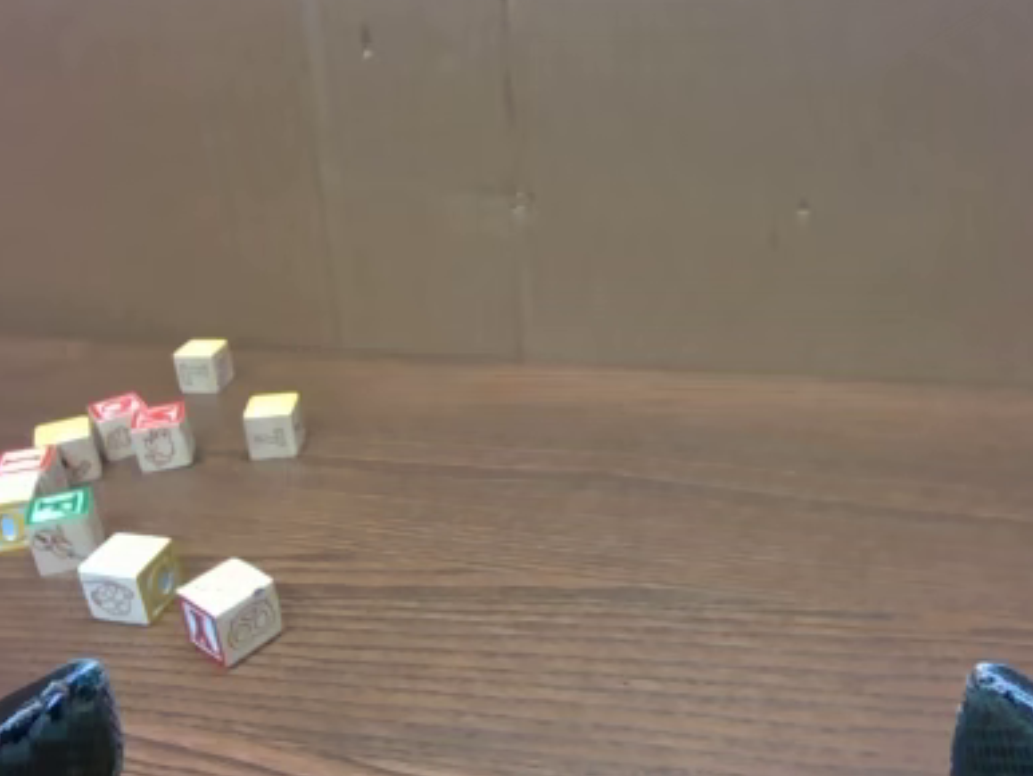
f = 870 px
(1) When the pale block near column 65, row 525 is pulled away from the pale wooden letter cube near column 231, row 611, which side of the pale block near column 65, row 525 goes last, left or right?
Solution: right
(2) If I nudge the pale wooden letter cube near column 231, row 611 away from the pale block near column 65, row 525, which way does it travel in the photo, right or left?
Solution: right
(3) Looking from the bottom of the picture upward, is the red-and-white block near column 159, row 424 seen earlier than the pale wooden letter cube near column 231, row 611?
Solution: no
